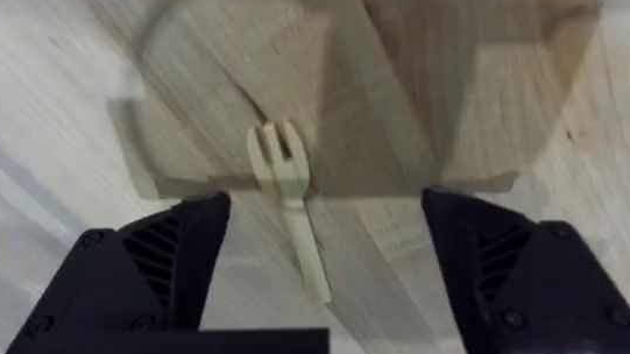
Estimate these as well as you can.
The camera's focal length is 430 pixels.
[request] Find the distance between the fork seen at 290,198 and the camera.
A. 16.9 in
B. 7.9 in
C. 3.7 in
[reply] B. 7.9 in
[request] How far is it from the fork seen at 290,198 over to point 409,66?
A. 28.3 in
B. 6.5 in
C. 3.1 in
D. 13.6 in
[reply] C. 3.1 in
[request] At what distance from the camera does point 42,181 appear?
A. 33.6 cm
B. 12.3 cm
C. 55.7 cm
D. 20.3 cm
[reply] D. 20.3 cm
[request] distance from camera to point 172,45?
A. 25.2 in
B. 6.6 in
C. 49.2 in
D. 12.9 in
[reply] B. 6.6 in
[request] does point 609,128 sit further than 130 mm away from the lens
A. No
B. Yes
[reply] B. Yes
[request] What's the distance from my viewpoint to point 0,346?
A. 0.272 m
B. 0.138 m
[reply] A. 0.272 m
